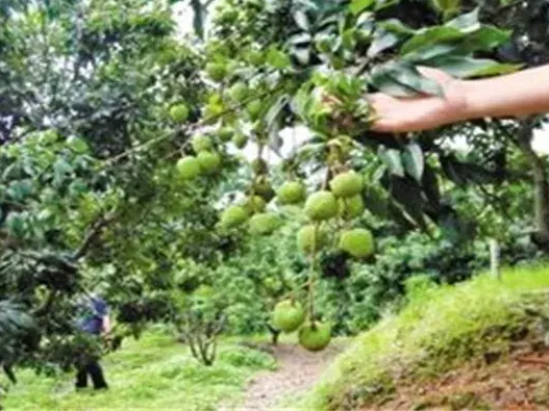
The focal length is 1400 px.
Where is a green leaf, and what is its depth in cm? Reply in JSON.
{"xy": [472, 67], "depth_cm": 195.4}
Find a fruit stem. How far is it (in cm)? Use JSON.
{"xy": [313, 275], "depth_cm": 196.2}
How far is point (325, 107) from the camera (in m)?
1.99
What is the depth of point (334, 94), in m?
1.98
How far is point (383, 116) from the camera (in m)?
1.98
